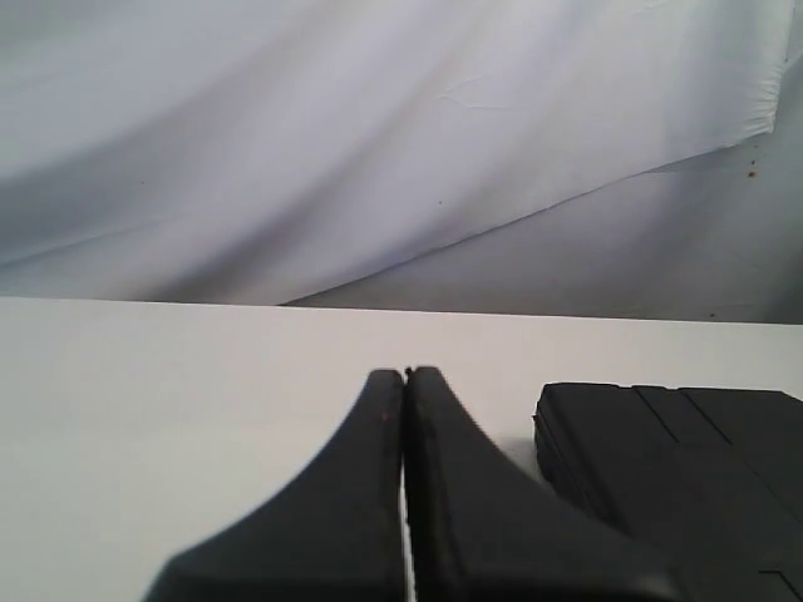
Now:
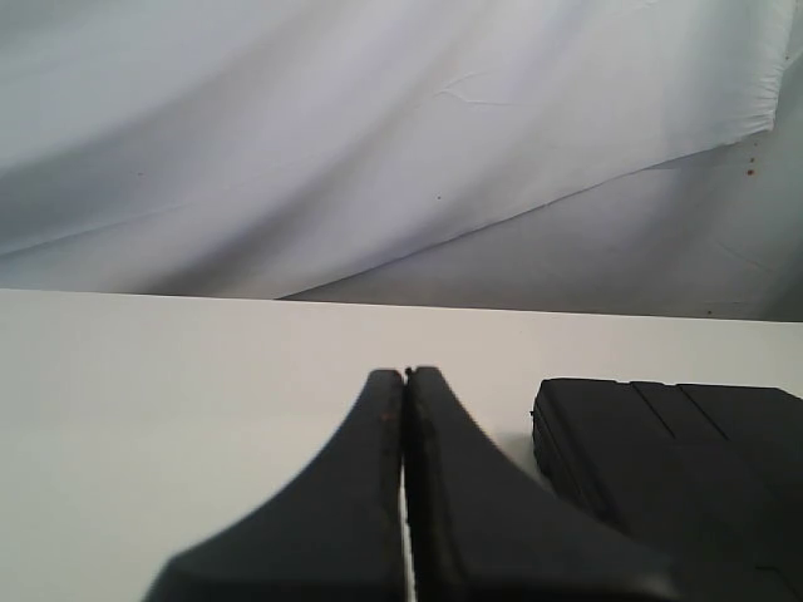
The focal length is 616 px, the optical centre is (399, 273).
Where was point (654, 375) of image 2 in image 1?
[656, 380]
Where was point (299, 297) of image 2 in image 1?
[301, 303]
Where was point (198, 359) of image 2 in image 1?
[201, 366]
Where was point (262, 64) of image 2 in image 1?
[263, 71]
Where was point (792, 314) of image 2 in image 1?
[794, 316]
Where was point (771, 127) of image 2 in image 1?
[770, 129]
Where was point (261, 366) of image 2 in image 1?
[264, 373]
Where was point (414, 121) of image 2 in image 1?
[415, 126]
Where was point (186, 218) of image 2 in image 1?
[188, 225]
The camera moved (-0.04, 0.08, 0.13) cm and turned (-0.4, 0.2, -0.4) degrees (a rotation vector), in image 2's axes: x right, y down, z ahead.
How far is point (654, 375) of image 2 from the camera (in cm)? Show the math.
Same point in image 1: (656, 380)
Lens distortion: small
Corrected for the turn = (656, 380) rotated by (0.4, -0.2, 0.4) degrees = (652, 377)
Parallax in x = 652 - 654 = -2 px, too small to triangulate
Estimated depth ≈ 62.7 cm
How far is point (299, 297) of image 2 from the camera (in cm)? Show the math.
Same point in image 1: (301, 303)
Lens distortion: small
Corrected for the turn = (301, 303) rotated by (0.4, -0.2, 0.4) degrees = (299, 298)
Parallax in y = 298 - 297 = 1 px, too small to triangulate
Estimated depth ≈ 92.0 cm
